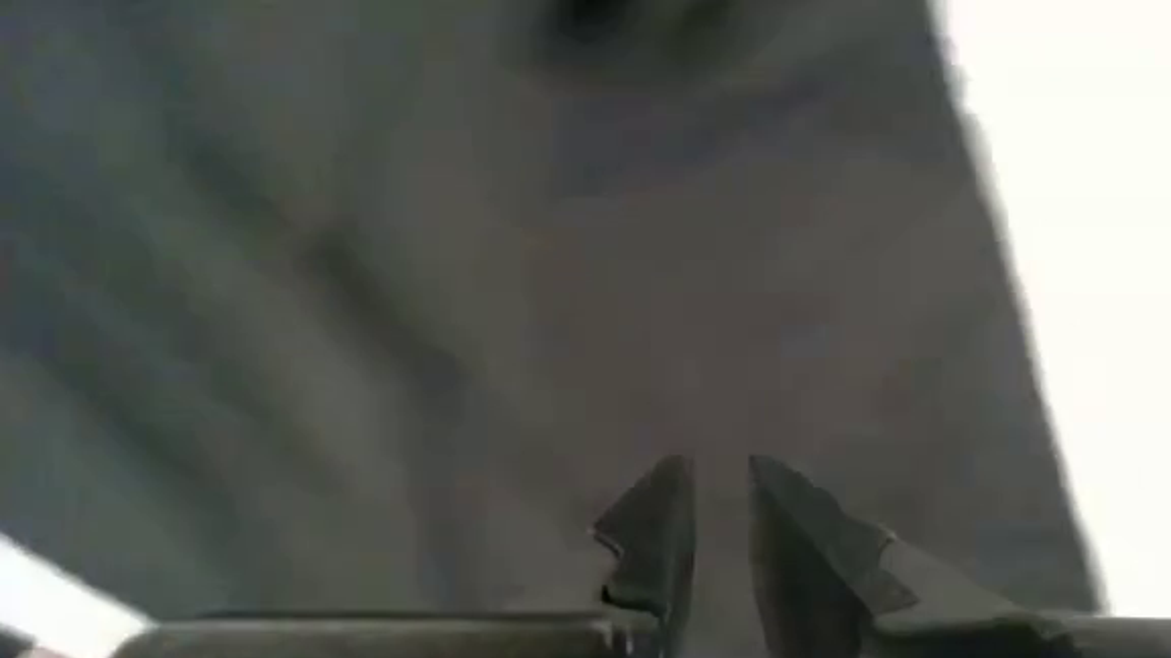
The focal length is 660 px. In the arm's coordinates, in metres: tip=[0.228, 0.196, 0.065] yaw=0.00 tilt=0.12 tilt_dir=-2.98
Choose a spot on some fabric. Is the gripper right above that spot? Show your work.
Fabric: pixel (432, 267)
Going straight down, the gripper lands at: (723, 343)
Gap right in the image ≈ -0.073 m
Gap up in the image ≈ 0.020 m
Image right, in the arm's axes = (cos(yaw), sin(yaw)) = (cos(0.00), sin(0.00)) = (1.000, 0.000)
Image up, in the arm's axes = (-sin(yaw), cos(yaw)) = (0.000, 1.000)
Move = gap right · image right + gap up · image up = -0.073 · (1.000, 0.000) + 0.020 · (0.000, 1.000) = (-0.073, 0.020) m
Target = tip + move = (0.228, 0.196) + (-0.073, 0.020) = (0.155, 0.216) m
Length of the move = √((-0.073)² + 0.020²) = 0.076 m
Lined up (within 0.02 m)? 0.076 ≥ 0.02, so no
